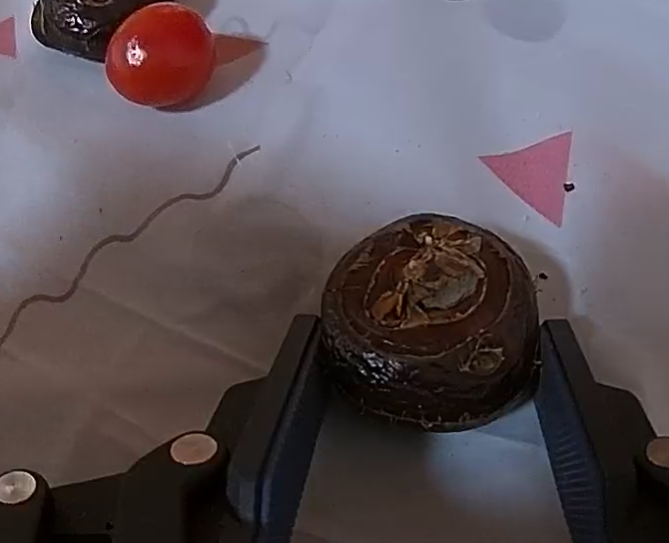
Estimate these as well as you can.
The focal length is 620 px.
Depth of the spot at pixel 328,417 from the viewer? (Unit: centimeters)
12
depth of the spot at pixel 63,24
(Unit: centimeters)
16
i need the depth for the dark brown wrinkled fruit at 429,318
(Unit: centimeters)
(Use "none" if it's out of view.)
10
